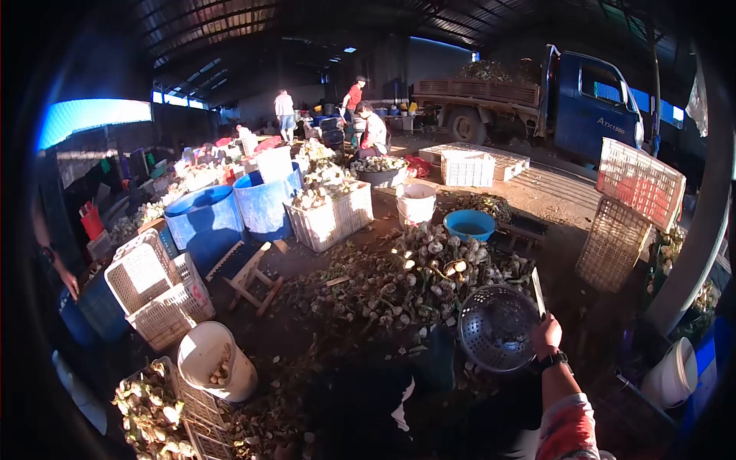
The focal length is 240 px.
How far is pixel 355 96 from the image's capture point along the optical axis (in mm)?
4184

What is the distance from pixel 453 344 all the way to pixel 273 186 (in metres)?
1.440

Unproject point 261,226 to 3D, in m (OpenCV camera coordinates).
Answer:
(-0.963, -0.047, 1.617)

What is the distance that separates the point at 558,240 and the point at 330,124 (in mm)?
3780

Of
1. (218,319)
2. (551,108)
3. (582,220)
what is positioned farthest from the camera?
(551,108)

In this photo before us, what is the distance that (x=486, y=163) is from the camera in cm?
233.0

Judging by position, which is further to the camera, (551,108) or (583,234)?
(551,108)

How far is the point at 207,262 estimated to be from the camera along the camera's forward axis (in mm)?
1312

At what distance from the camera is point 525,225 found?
1298mm

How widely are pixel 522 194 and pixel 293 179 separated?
2220 millimetres

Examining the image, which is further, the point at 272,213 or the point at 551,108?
the point at 551,108

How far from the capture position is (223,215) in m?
1.305

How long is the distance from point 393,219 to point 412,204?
276 millimetres

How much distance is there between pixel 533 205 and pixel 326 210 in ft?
6.238

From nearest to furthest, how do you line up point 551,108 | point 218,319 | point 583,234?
point 218,319 < point 583,234 < point 551,108

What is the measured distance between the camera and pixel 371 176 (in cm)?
232.6

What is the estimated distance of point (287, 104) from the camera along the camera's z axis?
19.481 ft

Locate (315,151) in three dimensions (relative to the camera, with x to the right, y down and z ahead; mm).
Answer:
(-1031, -1155, 3111)

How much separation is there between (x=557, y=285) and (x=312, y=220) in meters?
1.492

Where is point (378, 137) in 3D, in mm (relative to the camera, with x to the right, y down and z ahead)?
(-126, -1255, 2931)

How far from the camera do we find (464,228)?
1.525 metres

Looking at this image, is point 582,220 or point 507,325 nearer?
point 507,325

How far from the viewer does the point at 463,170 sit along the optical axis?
2.314 meters
